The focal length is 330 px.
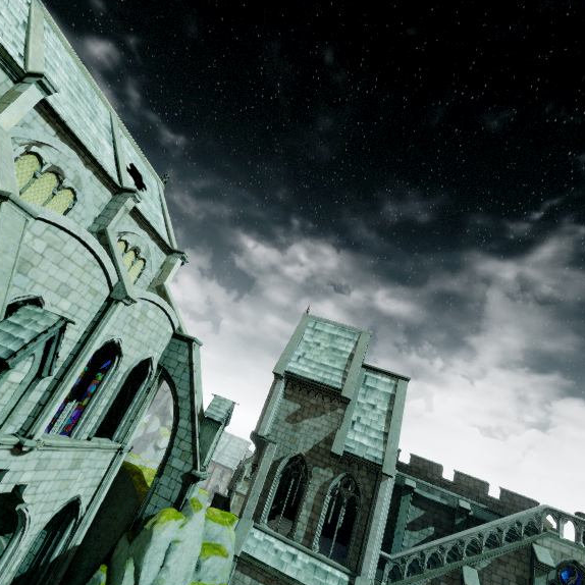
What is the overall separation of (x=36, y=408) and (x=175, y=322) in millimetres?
7743

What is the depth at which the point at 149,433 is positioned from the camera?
78.5 m

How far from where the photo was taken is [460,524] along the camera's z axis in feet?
66.2

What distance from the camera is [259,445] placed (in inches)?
828

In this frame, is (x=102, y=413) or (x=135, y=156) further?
(x=135, y=156)

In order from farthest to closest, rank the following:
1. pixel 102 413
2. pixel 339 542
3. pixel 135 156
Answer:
pixel 339 542
pixel 135 156
pixel 102 413

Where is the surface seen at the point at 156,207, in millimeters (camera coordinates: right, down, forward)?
(-9559, -6015, 22949)

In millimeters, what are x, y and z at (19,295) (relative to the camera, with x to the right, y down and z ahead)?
(-8854, 69, 10724)

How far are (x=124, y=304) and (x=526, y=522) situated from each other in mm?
23696

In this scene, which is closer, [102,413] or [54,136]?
[54,136]

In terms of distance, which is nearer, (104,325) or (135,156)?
(104,325)

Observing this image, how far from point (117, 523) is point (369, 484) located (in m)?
13.4

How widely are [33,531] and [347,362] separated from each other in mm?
17959

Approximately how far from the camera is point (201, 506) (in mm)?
15613

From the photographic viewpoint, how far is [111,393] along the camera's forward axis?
52.5 ft

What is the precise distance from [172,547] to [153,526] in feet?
4.18

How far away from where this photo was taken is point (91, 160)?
50.4 ft

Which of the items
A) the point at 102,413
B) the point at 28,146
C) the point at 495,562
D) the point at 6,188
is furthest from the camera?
the point at 495,562

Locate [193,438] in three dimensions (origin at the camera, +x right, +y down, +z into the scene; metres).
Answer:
(-4.98, 7.32, 16.62)

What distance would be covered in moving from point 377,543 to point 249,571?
704cm

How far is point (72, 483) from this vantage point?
48.7 feet

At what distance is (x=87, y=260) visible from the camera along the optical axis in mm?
12823

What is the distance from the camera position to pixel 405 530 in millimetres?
20441
